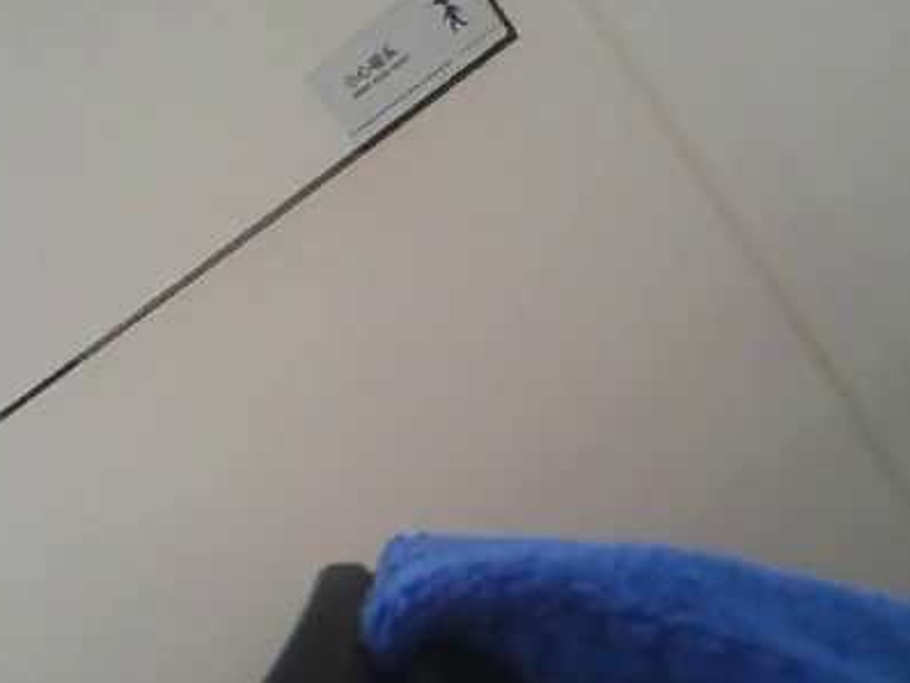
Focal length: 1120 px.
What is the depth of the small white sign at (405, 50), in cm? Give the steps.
True size ≈ 7.0 cm
Opposite edges: (381, 17), (436, 91)
Apparent size = √((436 - 381)² + (91 - 17)²) = 92 px
Distance = focal length × true size / apparent size = 1120 × 7.0 / 92 = 85.2 cm
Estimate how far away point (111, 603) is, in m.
1.027
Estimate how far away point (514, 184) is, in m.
0.931
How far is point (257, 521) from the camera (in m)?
1.010
